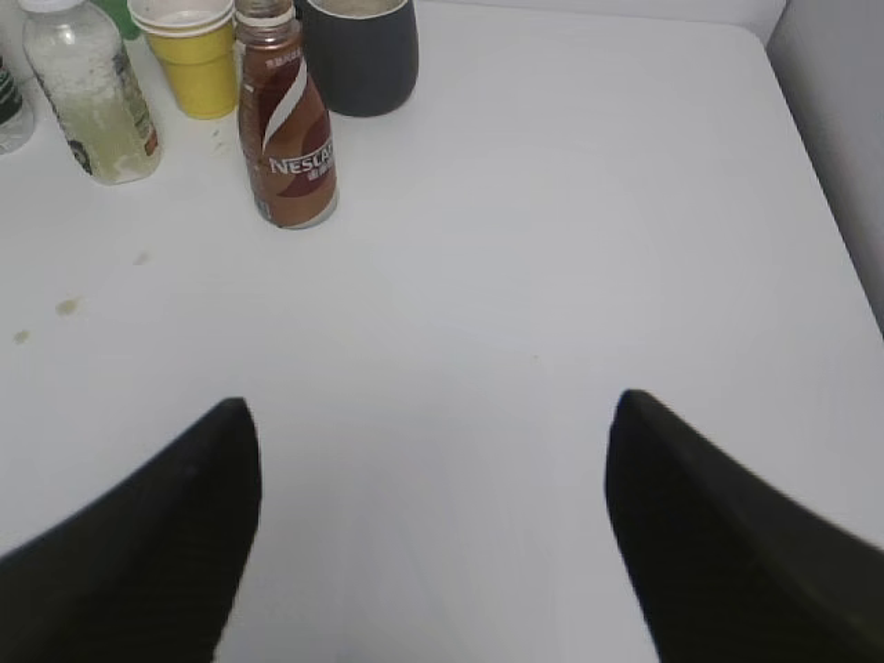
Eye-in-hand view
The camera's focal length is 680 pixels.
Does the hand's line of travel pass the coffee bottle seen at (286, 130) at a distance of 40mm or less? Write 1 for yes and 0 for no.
0
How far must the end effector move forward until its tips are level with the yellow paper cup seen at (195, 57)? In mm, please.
404
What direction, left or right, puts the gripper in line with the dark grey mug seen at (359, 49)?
left
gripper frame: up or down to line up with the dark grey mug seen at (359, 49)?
up
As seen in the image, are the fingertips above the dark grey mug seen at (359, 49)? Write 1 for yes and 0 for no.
0
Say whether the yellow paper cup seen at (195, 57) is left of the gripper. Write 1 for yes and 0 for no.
1
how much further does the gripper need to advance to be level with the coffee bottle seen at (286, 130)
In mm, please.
301
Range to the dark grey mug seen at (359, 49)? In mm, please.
476
